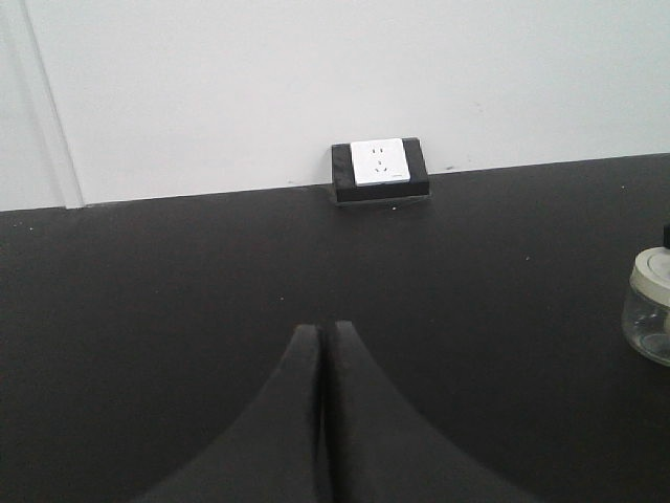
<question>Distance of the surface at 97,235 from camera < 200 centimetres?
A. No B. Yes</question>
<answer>B.</answer>
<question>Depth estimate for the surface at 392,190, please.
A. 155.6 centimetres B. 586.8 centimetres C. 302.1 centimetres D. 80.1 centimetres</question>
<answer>D.</answer>
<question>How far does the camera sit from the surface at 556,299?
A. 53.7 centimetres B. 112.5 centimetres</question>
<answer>A.</answer>
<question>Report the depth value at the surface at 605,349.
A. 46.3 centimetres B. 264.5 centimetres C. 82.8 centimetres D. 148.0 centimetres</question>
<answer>A.</answer>
